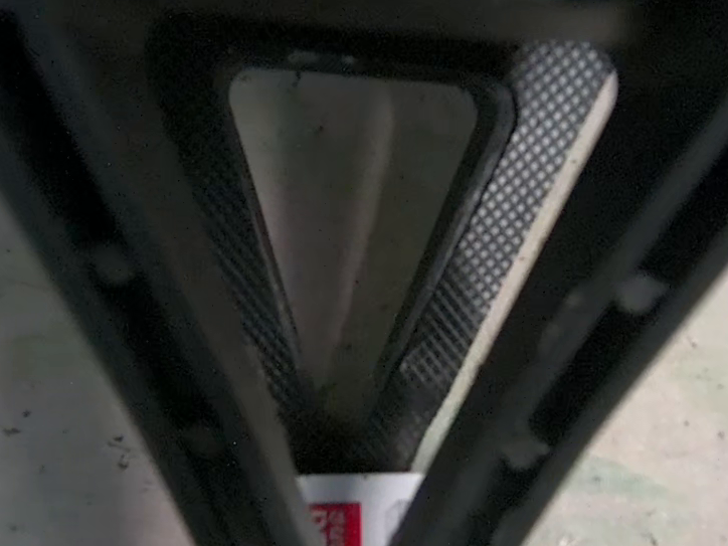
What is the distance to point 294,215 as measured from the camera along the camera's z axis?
11.6 cm

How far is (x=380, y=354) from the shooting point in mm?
108

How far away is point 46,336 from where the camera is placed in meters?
0.111

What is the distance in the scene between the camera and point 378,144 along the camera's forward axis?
11.9 centimetres

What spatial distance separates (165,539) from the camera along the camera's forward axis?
10.1 cm

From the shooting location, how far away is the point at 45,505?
0.338 feet
